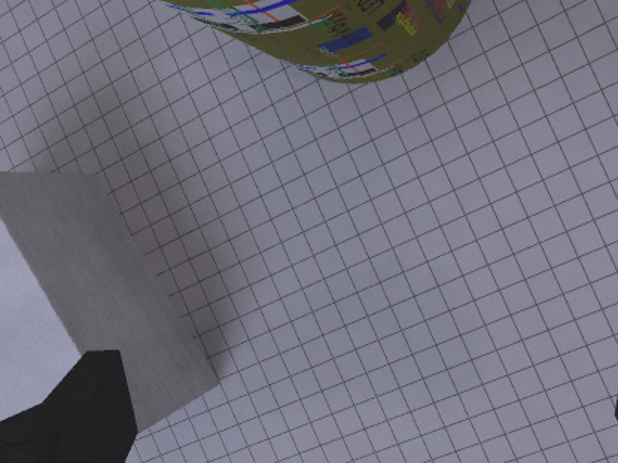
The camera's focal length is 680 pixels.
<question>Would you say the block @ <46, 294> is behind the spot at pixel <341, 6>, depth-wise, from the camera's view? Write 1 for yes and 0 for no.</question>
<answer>1</answer>
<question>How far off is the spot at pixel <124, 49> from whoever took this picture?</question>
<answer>Around 23.8 centimetres.</answer>
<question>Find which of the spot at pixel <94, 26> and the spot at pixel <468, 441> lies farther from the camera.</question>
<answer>The spot at pixel <94, 26>.</answer>
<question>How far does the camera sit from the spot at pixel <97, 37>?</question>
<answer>Looks like 24.1 centimetres.</answer>
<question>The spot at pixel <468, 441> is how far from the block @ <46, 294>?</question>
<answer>~13.1 centimetres</answer>
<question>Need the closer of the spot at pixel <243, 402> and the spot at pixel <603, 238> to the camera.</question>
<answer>The spot at pixel <603, 238> is closer to the camera.</answer>
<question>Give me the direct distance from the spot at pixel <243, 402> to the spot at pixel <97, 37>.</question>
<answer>Roughly 13.4 centimetres in a straight line.</answer>
